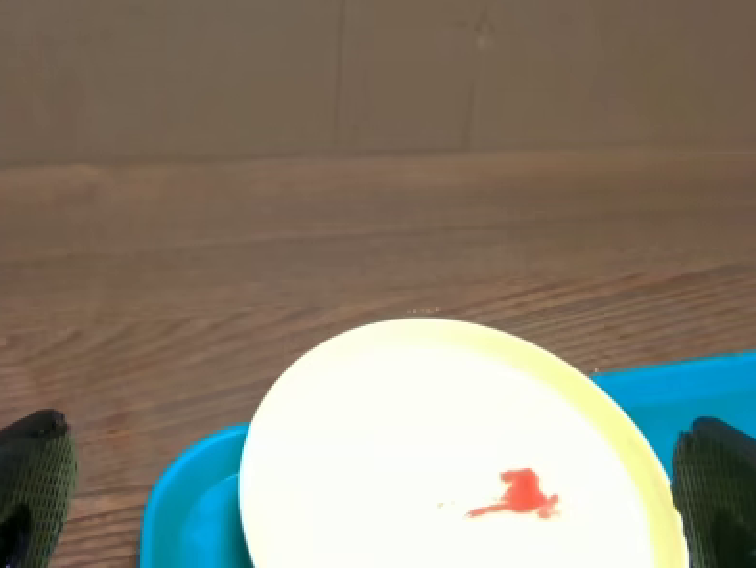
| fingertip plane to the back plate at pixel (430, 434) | 158 mm |
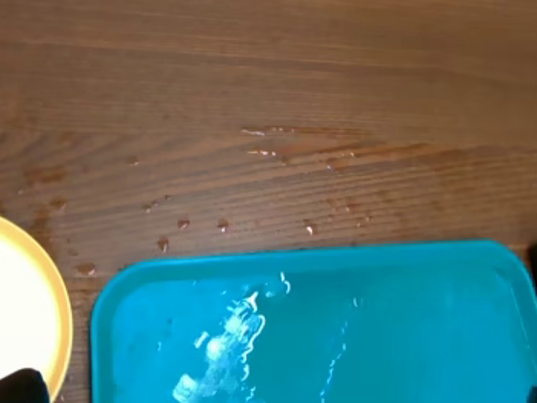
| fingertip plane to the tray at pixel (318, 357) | 250 mm |
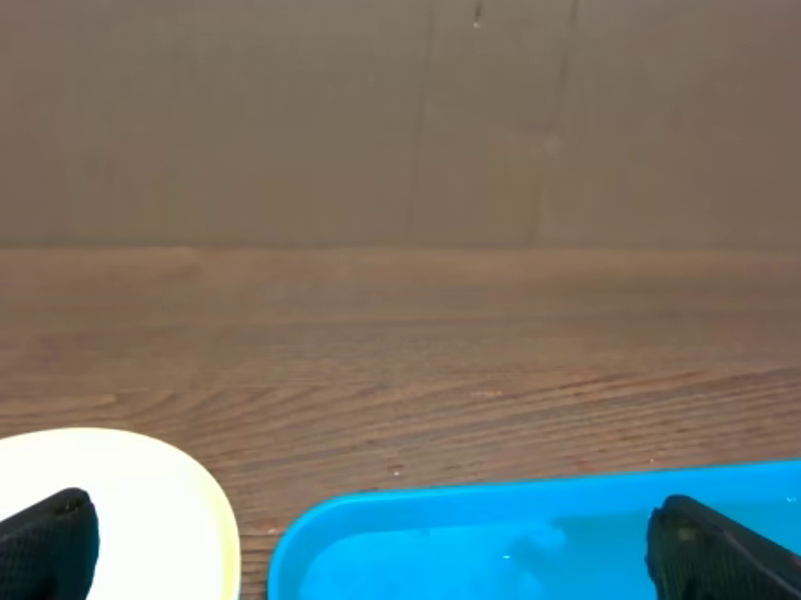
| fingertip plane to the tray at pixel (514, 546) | 141 mm |
